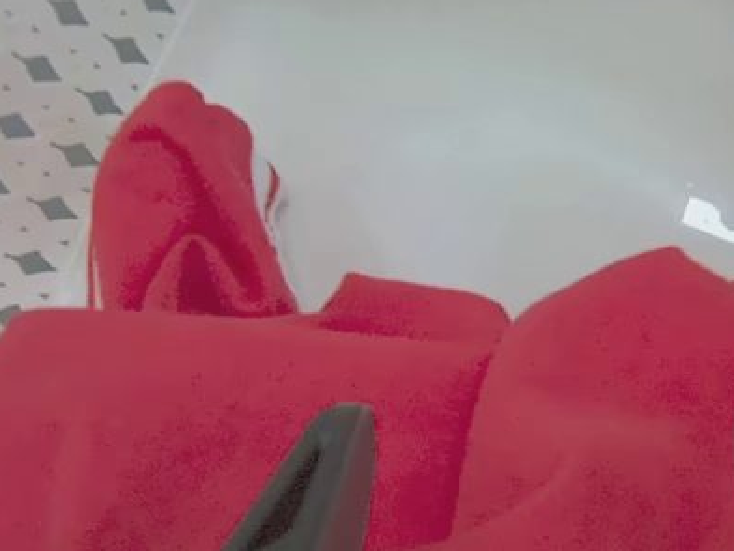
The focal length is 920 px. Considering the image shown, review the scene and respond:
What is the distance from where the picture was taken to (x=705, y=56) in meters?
0.22

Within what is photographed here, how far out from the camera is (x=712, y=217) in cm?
22.6

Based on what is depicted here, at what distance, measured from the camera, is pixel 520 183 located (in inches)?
9.64

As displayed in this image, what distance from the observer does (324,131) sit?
0.26 m

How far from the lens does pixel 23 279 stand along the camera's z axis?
0.24 metres

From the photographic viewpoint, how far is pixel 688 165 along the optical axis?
229 millimetres

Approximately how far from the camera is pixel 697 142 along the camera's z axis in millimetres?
228
